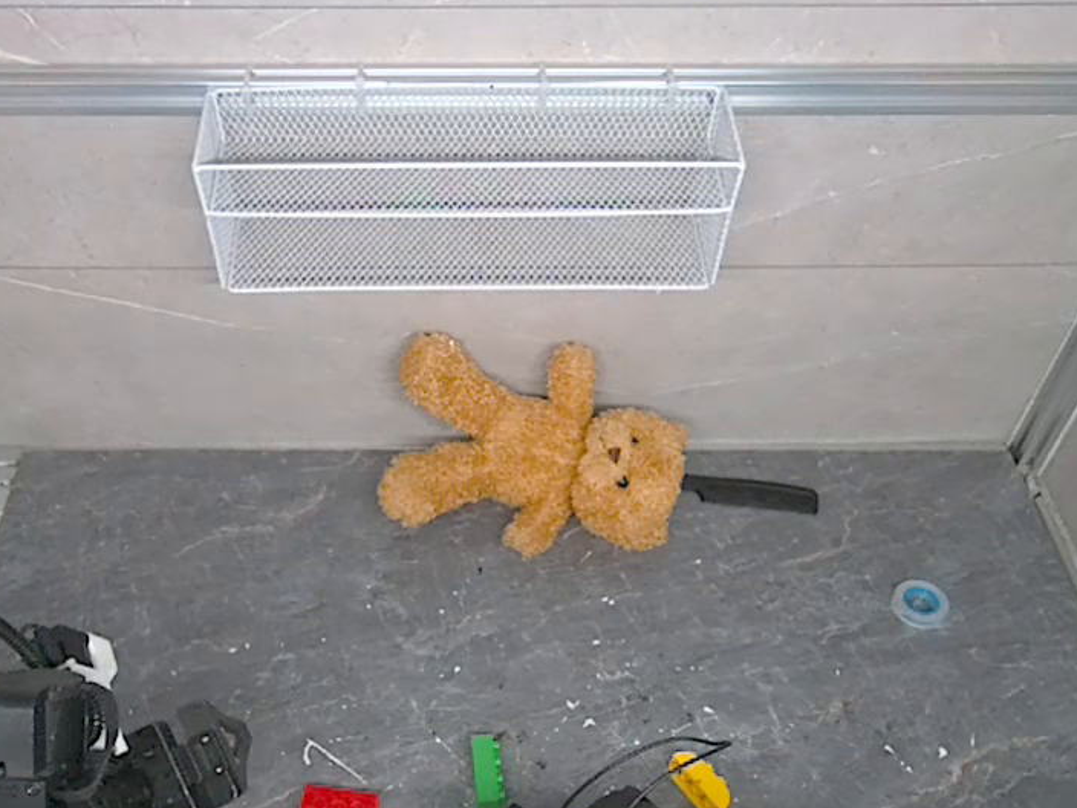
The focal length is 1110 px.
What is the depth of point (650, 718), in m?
1.021
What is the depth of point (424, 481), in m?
1.108
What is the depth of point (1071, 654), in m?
1.073
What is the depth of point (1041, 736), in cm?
101.8
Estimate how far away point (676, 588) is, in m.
1.117
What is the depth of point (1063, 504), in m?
1.246
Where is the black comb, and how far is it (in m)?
(761, 495), 1.196 m
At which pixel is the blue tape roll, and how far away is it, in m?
(920, 605), 1.103 m
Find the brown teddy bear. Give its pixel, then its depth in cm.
(554, 458), 113.4 cm
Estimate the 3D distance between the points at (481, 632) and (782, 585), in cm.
31.1
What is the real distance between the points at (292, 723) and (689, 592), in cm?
41.2
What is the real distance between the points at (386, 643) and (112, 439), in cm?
42.1
